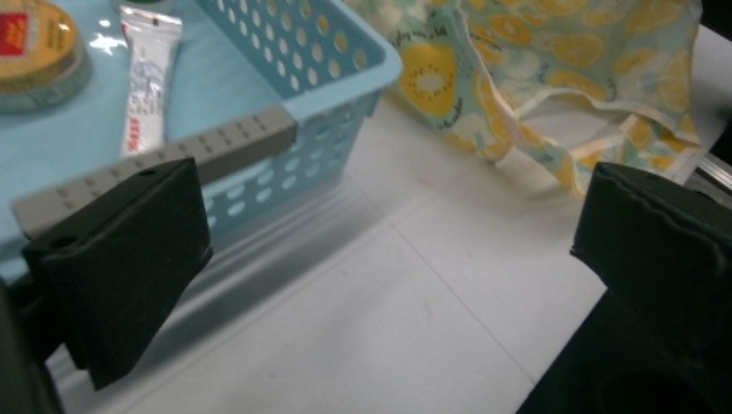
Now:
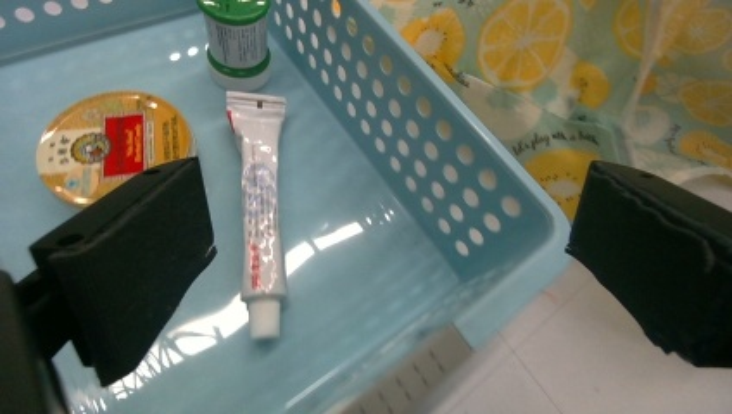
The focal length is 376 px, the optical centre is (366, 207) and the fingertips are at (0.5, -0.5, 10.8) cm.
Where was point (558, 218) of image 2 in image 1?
[390, 51]
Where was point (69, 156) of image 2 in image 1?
out of view
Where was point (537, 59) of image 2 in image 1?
out of view
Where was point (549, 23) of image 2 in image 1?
out of view
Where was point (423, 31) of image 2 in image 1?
out of view
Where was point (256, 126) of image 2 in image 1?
[150, 38]
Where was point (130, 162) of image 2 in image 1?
[9, 46]
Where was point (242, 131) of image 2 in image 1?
[134, 39]
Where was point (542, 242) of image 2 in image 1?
[371, 66]
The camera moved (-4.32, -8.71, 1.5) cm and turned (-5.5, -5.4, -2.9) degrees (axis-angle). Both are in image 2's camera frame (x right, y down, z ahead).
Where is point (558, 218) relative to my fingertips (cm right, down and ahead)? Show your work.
In image 1: (390, 51)
Lens distortion: small
Corrected for the turn = (390, 51) rotated by (5.5, 5.4, 2.9) degrees = (437, 7)
Disparity in y = 7 - 218 = -211 px
Pixels from centre = 7 - 207 = -200 px
Depth = (focal length * move down - pixels from centre * move ahead) / disparity = (376 * (-8.71) - (-200) * 1.5) / (-211) = (-3274.96 - (-300)) / (-211) = -2974.96 / (-211) = 14.1 cm
Right of the camera = (x - centre x) * depth / focal length = (558 - 366) * 14.1 / 376 = 7.2 cm
Down from the camera = (y - centre y) * depth / focal length = (218 - 207) * 14.1 / 376 = 0.4 cm
From the fingertips = (right, down, depth) - fingertips = (7.2, 0.4, 14.1) - (0.5, -0.5, 10.8) = (6.7, 0.9, 3.3) cm
Between the fingers? no
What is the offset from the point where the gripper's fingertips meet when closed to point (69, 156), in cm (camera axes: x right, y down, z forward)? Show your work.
In image 1: out of view, so can't triangulate
Depth ~ 17.9 cm
Right of the camera ~ -14.3 cm
Down from the camera ~ -2.5 cm
From the fingertips = (right, down, depth) - fingertips = (-14.3, -2.5, 17.9) - (0.5, -0.5, 10.8) = (-14.8, -2.0, 7.1) cm
Between the fingers? no
